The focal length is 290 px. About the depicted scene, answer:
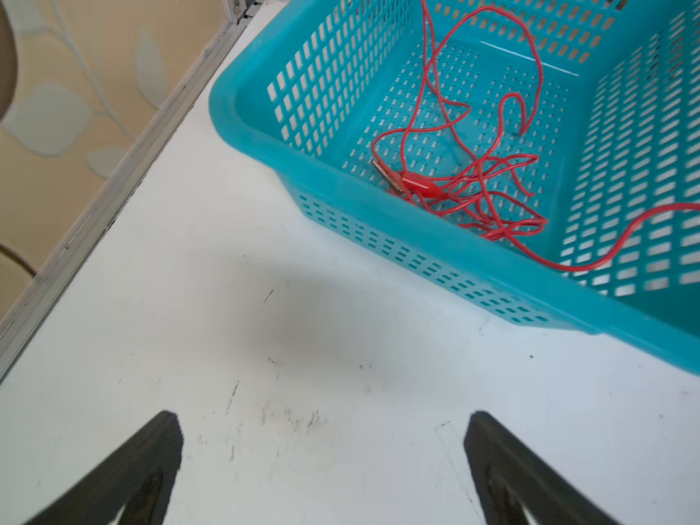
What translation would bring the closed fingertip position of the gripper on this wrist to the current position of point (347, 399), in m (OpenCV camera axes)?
(0.006, 0.034, 0.100)

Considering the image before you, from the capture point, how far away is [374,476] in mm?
179

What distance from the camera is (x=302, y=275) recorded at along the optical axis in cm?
22.2

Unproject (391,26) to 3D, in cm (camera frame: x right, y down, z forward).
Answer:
(4.0, -21.8, 29.3)

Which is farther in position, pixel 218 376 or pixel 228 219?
pixel 228 219

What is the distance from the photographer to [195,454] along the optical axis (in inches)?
6.77

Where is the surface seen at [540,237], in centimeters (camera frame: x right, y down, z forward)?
(15.1, -1.9, 25.0)

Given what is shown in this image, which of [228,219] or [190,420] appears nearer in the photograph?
[190,420]

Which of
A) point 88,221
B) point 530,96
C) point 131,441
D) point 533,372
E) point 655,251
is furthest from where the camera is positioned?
point 530,96

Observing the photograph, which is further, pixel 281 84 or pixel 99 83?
pixel 99 83

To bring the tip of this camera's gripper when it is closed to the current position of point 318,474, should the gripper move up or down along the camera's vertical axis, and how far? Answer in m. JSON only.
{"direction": "down", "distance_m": 0.069}

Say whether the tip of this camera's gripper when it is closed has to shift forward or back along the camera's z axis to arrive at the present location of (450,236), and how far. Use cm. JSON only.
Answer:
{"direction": "forward", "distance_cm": 3.0}

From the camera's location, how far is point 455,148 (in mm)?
279

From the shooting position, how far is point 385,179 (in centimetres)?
24.3

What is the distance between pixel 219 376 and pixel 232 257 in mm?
82

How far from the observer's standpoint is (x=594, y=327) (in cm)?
11.7

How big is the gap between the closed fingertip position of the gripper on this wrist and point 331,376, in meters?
0.106

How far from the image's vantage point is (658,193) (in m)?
0.186

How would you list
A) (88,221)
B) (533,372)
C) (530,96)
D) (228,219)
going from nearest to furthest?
(533,372) → (228,219) → (88,221) → (530,96)

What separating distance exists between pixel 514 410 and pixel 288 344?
0.155 metres

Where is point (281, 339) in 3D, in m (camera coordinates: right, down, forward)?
(-0.049, 0.051, 0.203)

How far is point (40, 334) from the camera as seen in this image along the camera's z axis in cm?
18.6

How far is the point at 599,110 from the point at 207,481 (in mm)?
413

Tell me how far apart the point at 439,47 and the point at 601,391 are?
330 mm

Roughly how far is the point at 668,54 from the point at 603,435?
10.30 inches

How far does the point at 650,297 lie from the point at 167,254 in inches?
11.73

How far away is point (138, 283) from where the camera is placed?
8.13 inches
